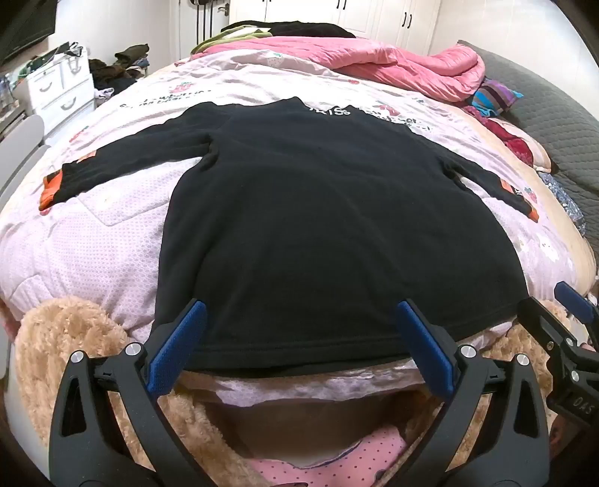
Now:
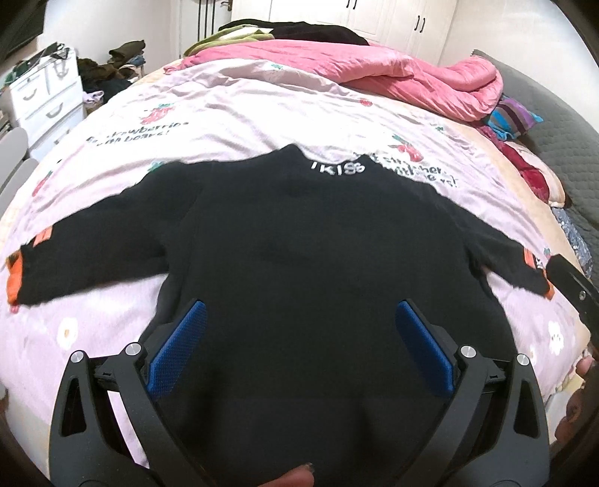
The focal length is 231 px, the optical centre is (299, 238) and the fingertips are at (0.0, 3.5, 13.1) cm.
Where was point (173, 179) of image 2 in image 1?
[208, 111]
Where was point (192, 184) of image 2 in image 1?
[222, 115]
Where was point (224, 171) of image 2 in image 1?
[245, 109]
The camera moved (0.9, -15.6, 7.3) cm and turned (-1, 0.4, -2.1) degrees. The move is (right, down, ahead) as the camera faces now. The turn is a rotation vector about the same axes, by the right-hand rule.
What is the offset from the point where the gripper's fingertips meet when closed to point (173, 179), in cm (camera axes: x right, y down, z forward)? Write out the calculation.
Match in image 1: (208, 111)
Lens distortion: too large to triangulate
Estimated depth ≈ 25.5 cm
Right of the camera ≈ -16.0 cm
Down from the camera ≈ -7.5 cm
From the fingertips = (right, down, depth) - fingertips = (-16.0, -7.5, 25.5) - (0.0, 3.5, 13.1) = (-16.0, -11.0, 12.4) cm
If I closed now, would that point be between the fingertips? no
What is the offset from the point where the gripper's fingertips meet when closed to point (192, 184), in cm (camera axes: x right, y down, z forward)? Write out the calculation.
Match in image 1: (222, 115)
Lens distortion: too large to triangulate
Estimated depth ≈ 25.7 cm
Right of the camera ≈ -13.1 cm
Down from the camera ≈ -6.7 cm
From the fingertips = (right, down, depth) - fingertips = (-13.1, -6.7, 25.7) - (0.0, 3.5, 13.1) = (-13.1, -10.2, 12.6) cm
If I closed now, would that point be between the fingertips? no
